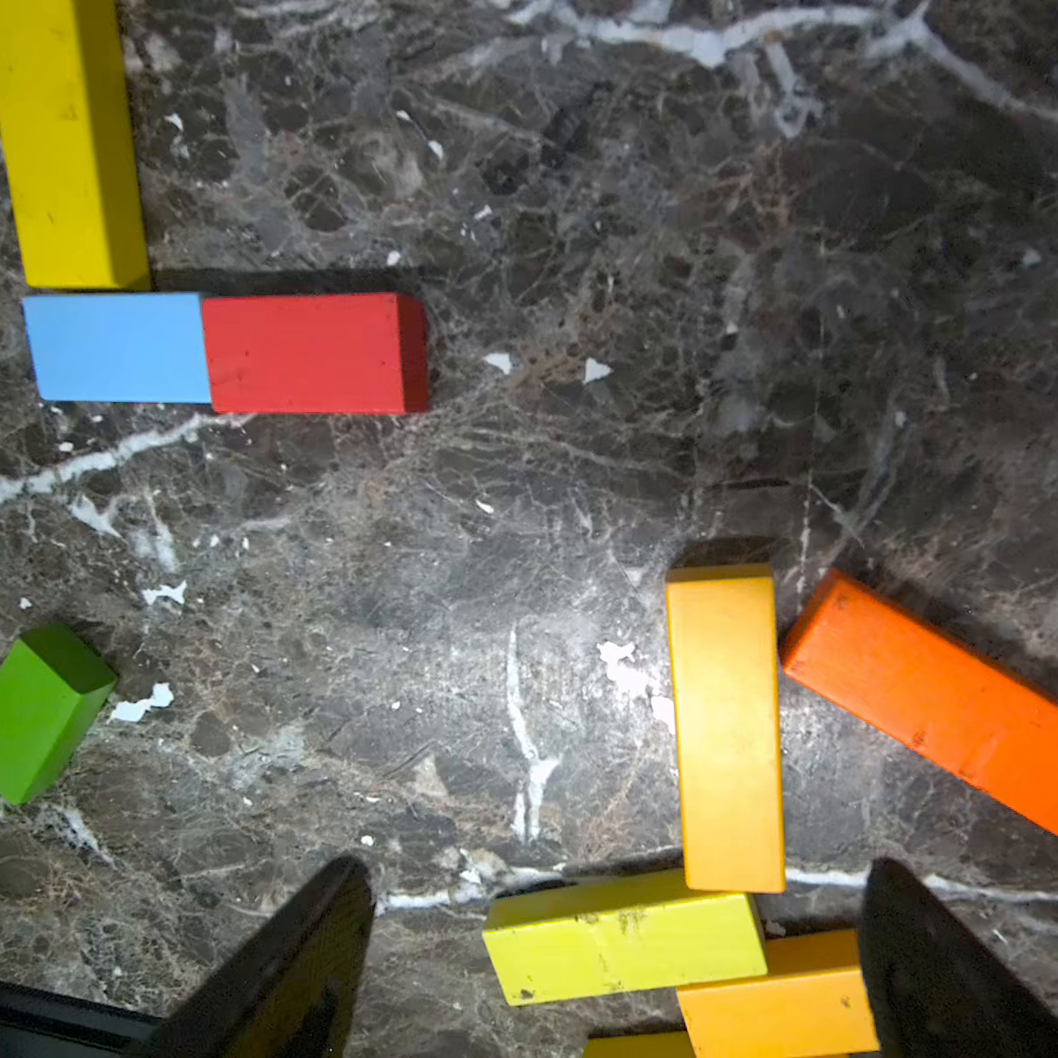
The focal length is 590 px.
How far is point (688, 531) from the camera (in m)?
0.170
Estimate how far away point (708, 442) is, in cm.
16.4
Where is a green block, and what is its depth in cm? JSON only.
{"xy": [55, 681], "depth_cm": 20.0}
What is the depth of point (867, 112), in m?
0.142
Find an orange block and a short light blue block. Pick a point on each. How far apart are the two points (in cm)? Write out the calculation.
Orange block: at (867, 655), depth ≈ 15.5 cm
Short light blue block: at (115, 346), depth ≈ 17.0 cm
Gap across the image ≈ 22.4 cm
Depth gap = 17.0 − 15.5 = 1.5 cm
Distance = √(gap across the image² + depth gap²) = √(22.4² + 1.5²) = 22.5 cm
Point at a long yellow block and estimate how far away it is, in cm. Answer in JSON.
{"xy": [55, 49], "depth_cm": 15.6}
